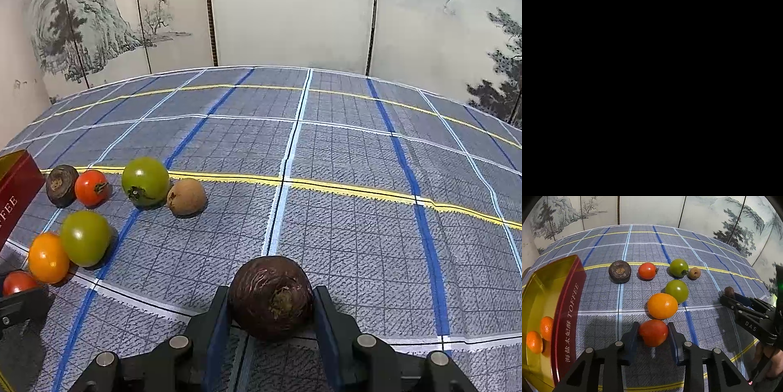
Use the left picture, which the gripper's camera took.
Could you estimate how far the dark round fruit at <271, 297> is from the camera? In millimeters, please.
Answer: Roughly 102 millimeters from the viewpoint.
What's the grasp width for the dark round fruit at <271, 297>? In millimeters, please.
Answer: Something like 37 millimeters.
